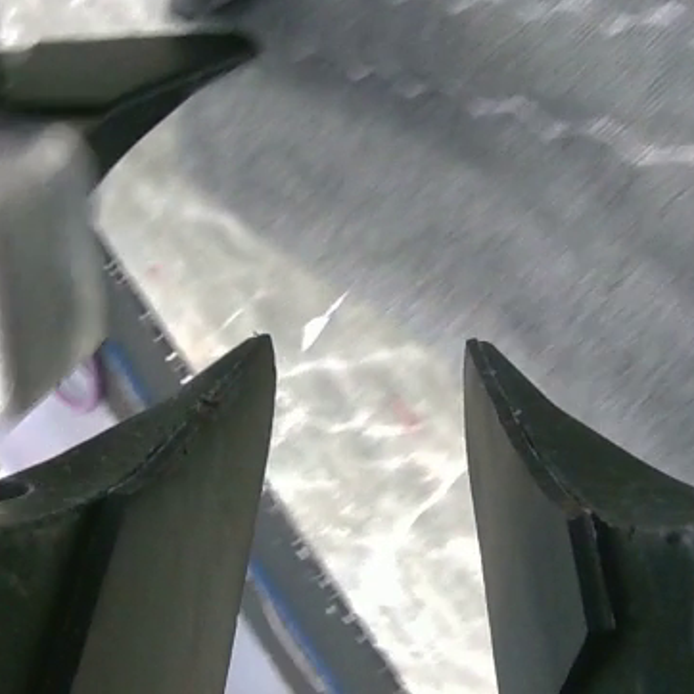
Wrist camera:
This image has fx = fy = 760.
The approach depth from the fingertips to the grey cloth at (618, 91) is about 6.7 cm.
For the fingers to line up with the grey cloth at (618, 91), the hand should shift 5.9 cm right.
